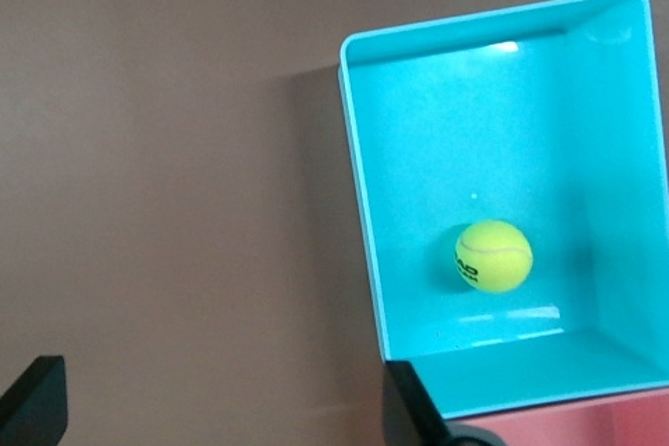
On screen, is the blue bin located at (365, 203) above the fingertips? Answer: yes
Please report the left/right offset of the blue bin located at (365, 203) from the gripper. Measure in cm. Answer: right: 9.3
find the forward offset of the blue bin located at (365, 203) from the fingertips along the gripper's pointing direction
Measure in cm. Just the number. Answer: 26.5
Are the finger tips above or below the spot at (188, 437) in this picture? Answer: above
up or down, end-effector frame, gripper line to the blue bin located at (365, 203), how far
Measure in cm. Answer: up: 0.7
